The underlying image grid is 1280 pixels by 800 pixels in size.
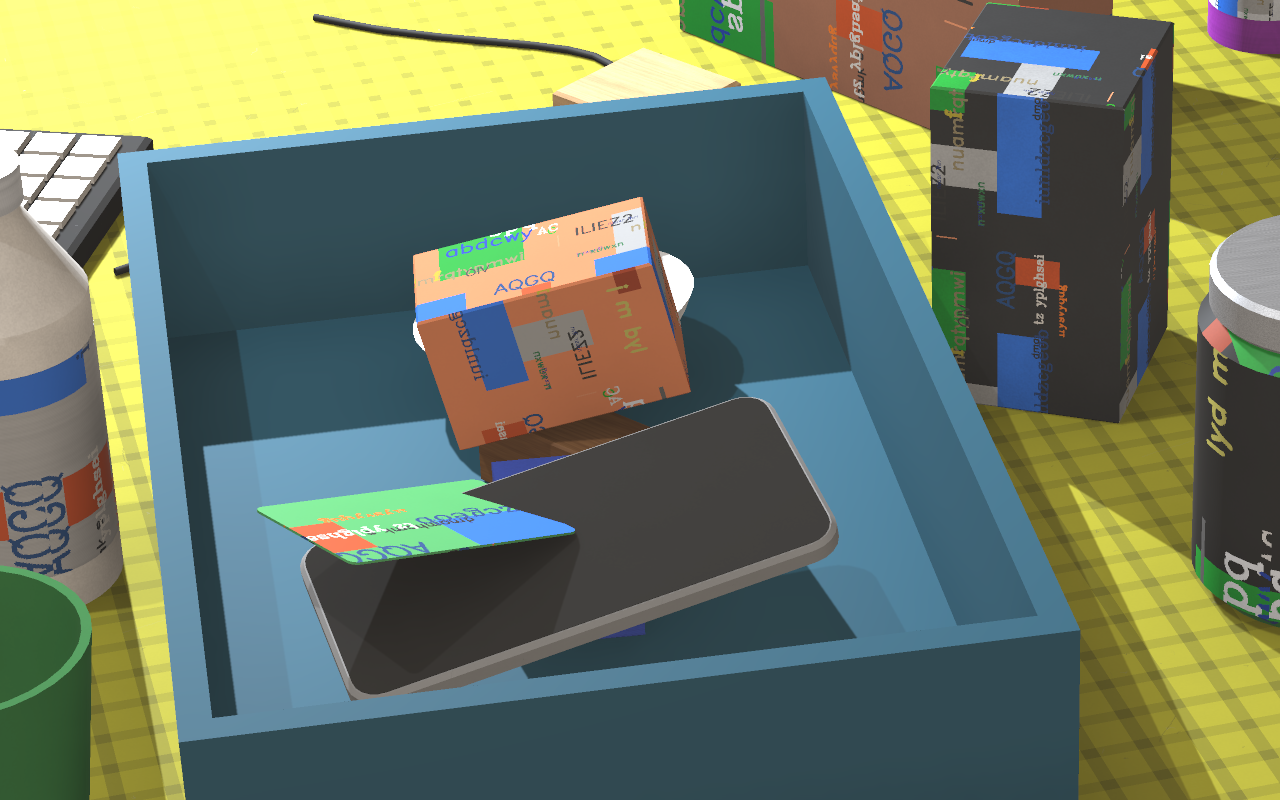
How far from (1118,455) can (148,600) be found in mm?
335

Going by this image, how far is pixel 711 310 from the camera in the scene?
150.9 centimetres

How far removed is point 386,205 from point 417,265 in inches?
4.91

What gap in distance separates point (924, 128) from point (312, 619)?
413mm

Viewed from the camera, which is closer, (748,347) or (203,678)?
(203,678)

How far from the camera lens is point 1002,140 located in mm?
1391

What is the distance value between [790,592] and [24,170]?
41.9cm

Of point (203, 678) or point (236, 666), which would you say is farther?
point (236, 666)

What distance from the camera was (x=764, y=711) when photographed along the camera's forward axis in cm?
118.0

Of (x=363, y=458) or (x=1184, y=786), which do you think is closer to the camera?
(x=1184, y=786)

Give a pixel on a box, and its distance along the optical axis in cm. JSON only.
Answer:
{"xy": [1053, 206], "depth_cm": 139.7}

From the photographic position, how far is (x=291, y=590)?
135.5 cm

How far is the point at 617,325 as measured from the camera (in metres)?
1.35

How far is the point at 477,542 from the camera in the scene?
1256mm

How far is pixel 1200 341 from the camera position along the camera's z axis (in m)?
1.29

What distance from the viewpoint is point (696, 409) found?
4.745 feet

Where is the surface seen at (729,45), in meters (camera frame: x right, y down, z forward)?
(0.037, -0.147, 1.708)

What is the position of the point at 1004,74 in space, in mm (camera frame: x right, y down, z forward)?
(124, -111, 1396)
